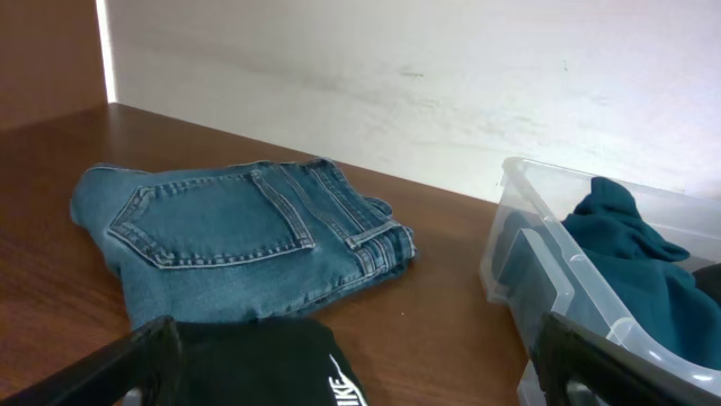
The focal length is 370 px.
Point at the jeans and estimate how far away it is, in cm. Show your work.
Location: (241, 243)
Edges: (98, 246), (411, 239)
Apparent size = sqrt((411 - 98)^2 + (246 - 239)^2) = 313 px
Physical size ≈ 26.3 cm
Distance = focal length * physical size / apparent size = 370 * 26.3 / 313 = 31.1 cm
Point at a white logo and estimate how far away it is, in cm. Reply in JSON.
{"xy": [346, 385], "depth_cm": 23.2}
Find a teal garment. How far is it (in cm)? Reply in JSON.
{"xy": [674, 310], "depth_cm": 27.4}
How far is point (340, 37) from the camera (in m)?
0.557
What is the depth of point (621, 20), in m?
0.480
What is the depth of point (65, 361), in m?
0.247
